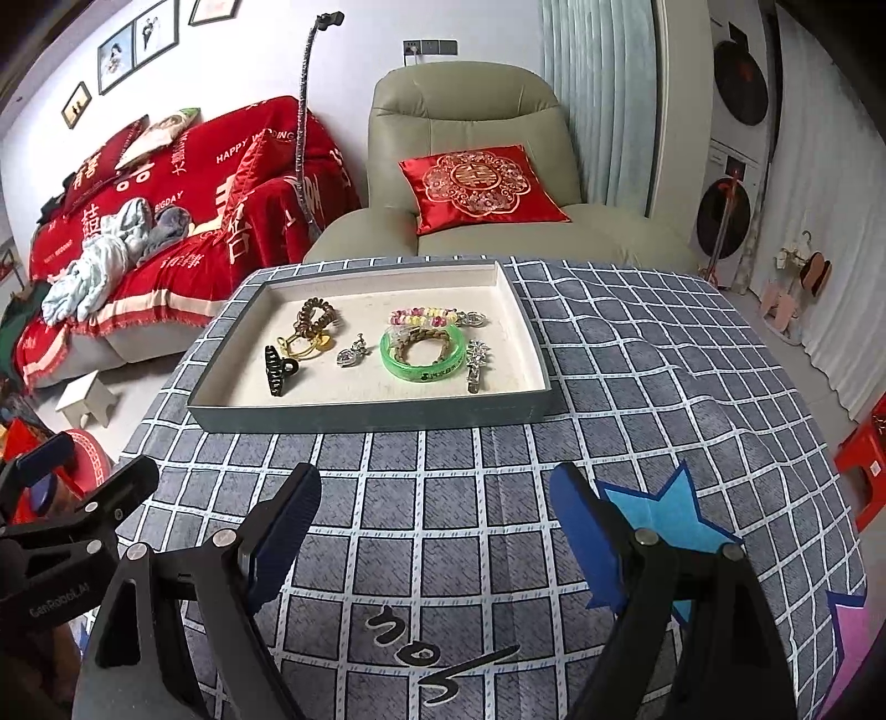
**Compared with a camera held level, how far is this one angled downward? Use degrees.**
41°

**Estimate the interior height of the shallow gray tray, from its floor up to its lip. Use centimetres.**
3 cm

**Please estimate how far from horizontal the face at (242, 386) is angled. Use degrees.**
1°

